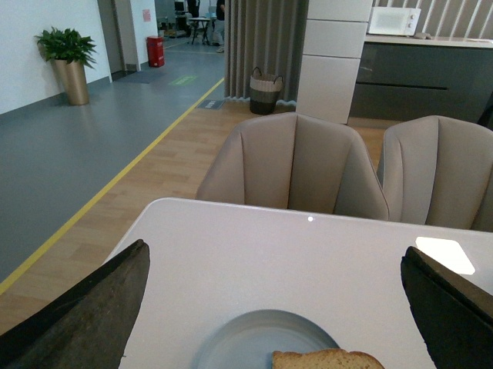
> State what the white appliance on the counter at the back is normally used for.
Heating food
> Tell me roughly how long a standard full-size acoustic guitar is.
A standard full-size acoustic guitar is about one metre long.
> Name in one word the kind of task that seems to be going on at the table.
Serving
> Is the plate near (x=242, y=342) positioned less than 40 in from the arm's fingertips? True or false?
true
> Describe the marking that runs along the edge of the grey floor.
A long, straight yellow line runs along the edge of the grey floor.
